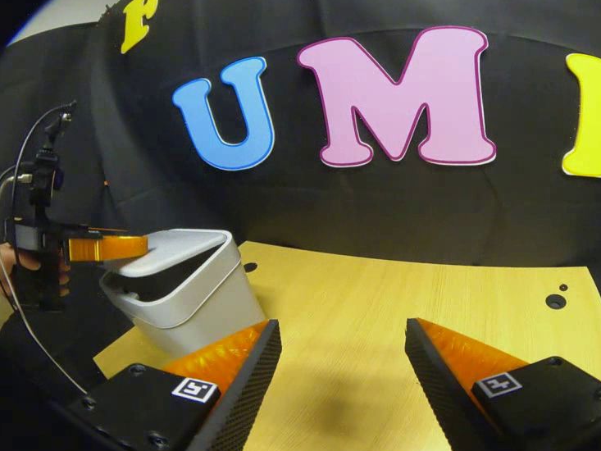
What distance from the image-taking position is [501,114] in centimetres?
33.6

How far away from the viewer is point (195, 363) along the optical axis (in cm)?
9.6

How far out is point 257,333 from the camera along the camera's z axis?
13.1cm

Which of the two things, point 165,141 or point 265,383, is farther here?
point 165,141

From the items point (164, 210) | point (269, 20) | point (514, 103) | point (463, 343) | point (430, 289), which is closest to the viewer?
point (463, 343)

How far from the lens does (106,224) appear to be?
86.5cm

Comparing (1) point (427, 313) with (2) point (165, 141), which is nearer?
(1) point (427, 313)

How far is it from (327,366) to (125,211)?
39.50 inches

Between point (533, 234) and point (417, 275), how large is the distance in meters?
0.328

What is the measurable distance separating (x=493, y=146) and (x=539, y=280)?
1.389ft

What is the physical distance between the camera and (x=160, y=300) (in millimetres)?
297

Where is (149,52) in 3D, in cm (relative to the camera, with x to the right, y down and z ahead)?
(-51.1, -60.7, 56.1)

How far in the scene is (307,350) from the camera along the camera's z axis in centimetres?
50.2

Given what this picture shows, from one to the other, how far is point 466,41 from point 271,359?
0.556 meters

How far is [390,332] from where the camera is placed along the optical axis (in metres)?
0.493

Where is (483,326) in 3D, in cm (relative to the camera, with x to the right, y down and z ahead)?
(37.8, 25.3, 42.1)

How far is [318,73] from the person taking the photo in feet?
1.472

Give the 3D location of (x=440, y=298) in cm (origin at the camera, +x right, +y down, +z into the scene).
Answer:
(32.4, 19.9, 53.5)

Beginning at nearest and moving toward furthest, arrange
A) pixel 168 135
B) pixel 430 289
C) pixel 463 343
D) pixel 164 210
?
pixel 463 343, pixel 430 289, pixel 168 135, pixel 164 210

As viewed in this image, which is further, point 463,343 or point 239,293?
point 239,293

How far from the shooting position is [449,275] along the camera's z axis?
0.587 metres

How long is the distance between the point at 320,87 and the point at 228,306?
1.638 ft

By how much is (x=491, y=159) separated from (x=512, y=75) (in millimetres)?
200
